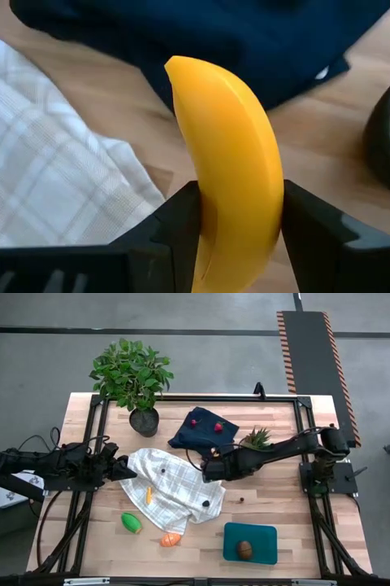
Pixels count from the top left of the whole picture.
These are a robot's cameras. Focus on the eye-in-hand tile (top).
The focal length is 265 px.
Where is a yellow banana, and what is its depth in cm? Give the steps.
Location: (228, 146)
Endpoints: (197, 175), (281, 165)
Span in the image = sqrt((281 - 197)^2 + (175 - 165)^2) = 85 px
Actual span: about 2.9 cm
Depth = focal length * actual span / span in the image = 265 * 2.9 / 85 = 9.0 cm
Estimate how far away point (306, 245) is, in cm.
7.7
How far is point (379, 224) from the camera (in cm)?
19.8
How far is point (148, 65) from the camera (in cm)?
20.6
